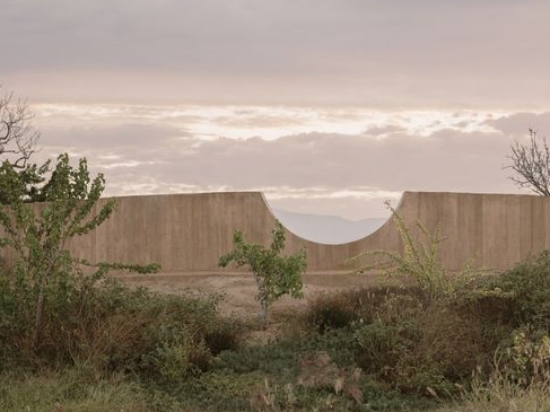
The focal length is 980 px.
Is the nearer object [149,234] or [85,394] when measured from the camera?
[85,394]

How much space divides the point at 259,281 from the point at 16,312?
3028mm

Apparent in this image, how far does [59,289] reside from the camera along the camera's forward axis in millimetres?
10257

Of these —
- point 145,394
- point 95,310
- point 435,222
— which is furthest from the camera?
point 435,222

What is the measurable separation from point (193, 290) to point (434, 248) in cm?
445

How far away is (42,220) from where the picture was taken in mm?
10573

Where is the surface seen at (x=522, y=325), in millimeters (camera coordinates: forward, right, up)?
(10196, 2598, -1260)

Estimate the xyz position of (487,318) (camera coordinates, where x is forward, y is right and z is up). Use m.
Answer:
(10.68, 2.33, -1.24)

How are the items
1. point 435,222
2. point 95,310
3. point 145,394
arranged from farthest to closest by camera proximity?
1. point 435,222
2. point 95,310
3. point 145,394

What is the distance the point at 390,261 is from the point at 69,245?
535 cm

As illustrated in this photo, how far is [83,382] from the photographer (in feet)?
29.8

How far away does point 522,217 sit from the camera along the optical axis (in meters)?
15.9

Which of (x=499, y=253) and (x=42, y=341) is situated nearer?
(x=42, y=341)

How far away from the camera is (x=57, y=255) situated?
10.4 meters

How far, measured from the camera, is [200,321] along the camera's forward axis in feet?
35.5

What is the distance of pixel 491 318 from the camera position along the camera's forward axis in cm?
1073

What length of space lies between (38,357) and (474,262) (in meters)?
7.86

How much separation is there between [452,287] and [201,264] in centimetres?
593

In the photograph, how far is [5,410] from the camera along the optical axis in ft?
26.8

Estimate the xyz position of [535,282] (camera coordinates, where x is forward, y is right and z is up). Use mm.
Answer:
(10982, 2954, -872)

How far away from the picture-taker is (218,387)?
912cm

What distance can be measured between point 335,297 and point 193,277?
465 centimetres

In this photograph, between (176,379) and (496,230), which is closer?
(176,379)
